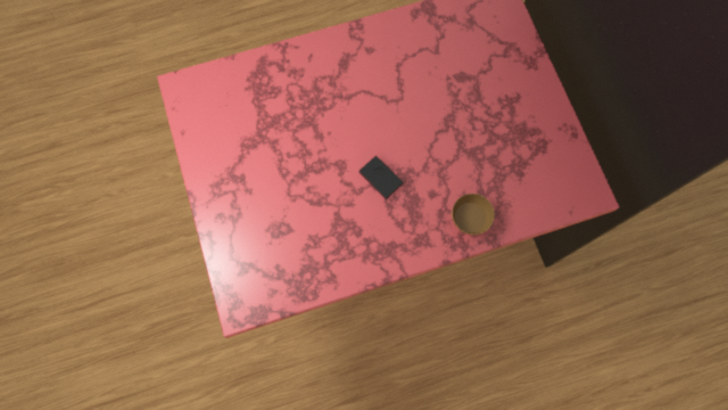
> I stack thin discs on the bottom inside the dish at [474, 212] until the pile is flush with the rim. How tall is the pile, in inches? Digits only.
1.1
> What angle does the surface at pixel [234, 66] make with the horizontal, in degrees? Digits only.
0
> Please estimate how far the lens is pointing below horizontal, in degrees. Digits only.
74
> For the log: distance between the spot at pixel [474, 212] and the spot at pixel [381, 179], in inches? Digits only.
7.7
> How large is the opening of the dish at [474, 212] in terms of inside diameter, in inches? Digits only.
3.1
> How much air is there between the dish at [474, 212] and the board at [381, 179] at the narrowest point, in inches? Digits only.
4.3
